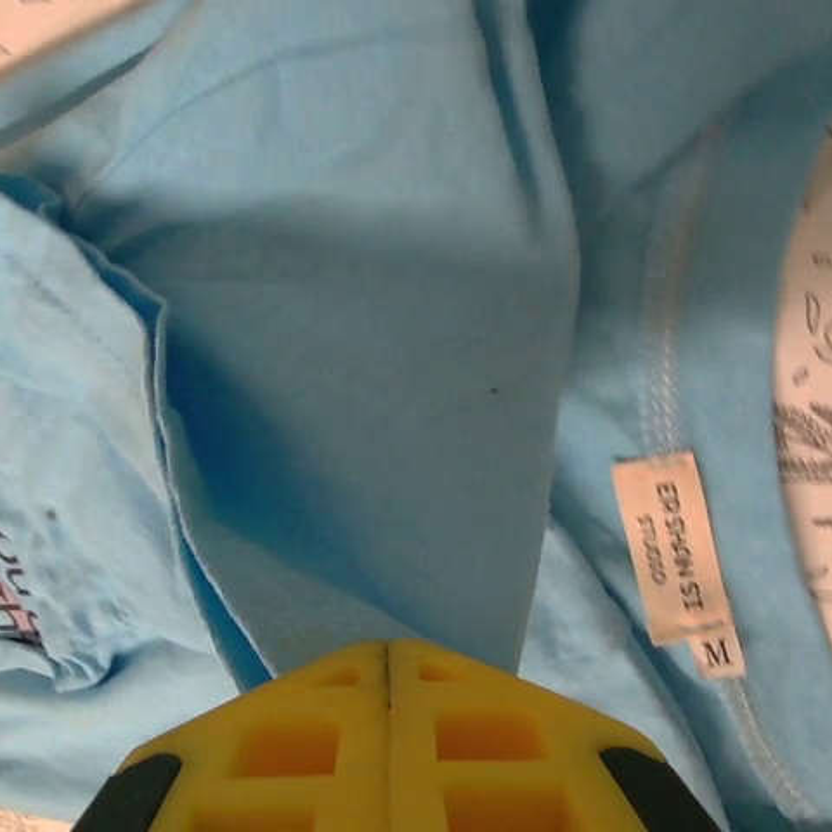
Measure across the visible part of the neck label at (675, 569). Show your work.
Actual span ≈ 1.7 cm
Endpoints: (638, 578), (718, 560)
Apparent span = √((718 - 638)² + (578 - 560)²) = 82 px
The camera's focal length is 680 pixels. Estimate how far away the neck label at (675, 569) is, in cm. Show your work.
Depth = focal length × actual span / apparent span = 680 × 1.7 / 82 = 14.1 cm
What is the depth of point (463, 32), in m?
0.119
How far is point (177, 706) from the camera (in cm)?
22.0
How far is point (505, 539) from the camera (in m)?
0.129
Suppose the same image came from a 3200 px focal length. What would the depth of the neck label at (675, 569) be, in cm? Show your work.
Depth = focal length × actual span / apparent span = 3200 × 1.7 / 82 = 66.3 cm
